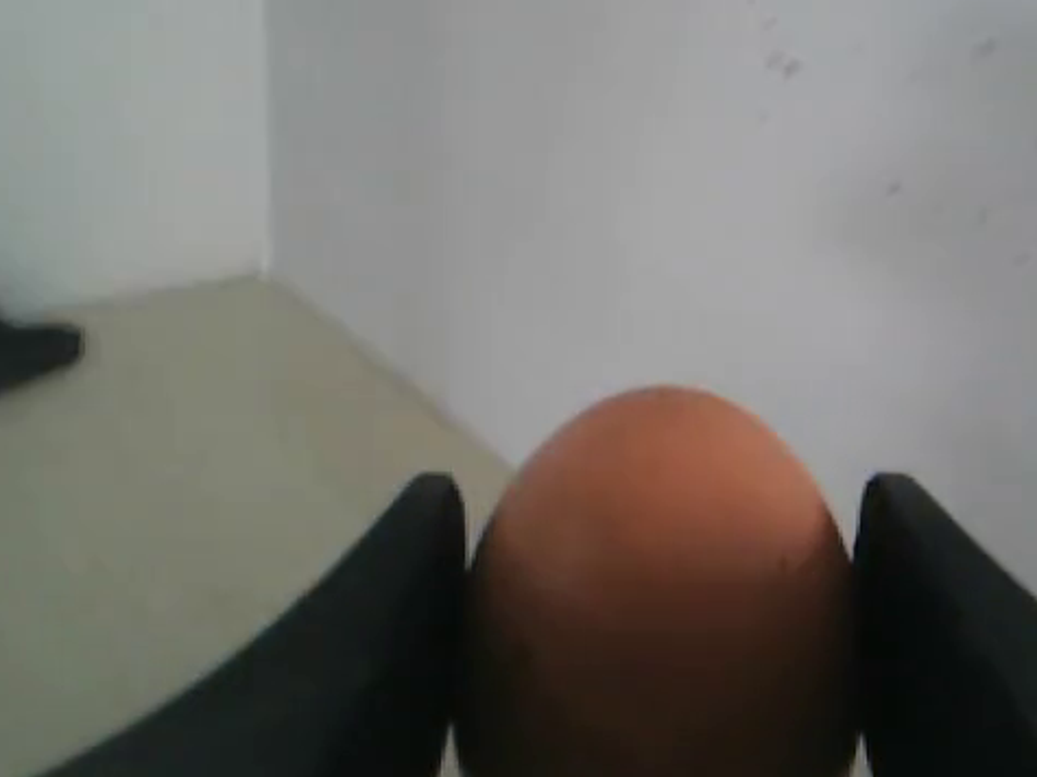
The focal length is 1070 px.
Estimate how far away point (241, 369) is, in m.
0.78
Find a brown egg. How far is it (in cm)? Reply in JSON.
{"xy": [660, 638], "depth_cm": 9.0}
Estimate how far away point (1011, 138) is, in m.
0.39
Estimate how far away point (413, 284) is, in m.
0.74
